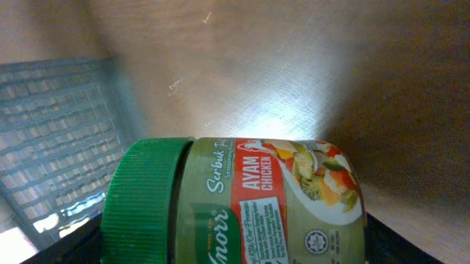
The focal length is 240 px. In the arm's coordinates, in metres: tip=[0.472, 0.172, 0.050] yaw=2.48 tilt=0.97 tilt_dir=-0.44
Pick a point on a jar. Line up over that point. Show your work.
Jar: pixel (248, 201)
Spot straight below the gripper: (325, 162)
Error right in the image ≈ 0.014 m (measured in the arm's xy plane; from this camera angle, the point appears left of the landing spot)
Error up in the image ≈ 0.027 m (measured in the arm's xy plane; from this camera angle, the point appears below the landing spot)
Image right, in the arm's axes = (cos(yaw), sin(yaw)) = (cos(2.48), sin(2.48)) = (-0.789, 0.614)
Image up, in the arm's axes = (-sin(yaw), cos(yaw)) = (-0.614, -0.789)
Move = error right × image right + error up × image up = 0.014 × (-0.789, 0.614) + 0.027 × (-0.614, -0.789) = (-0.028, -0.013) m
Goal = tip + move = (0.472, 0.172) + (-0.028, -0.013) = (0.444, 0.159) m
Length of the move = √((-0.028)² + (-0.013)²) = 0.031 m
Lined up before the move (within 0.02 m)? 0.031 ≥ 0.02, so no
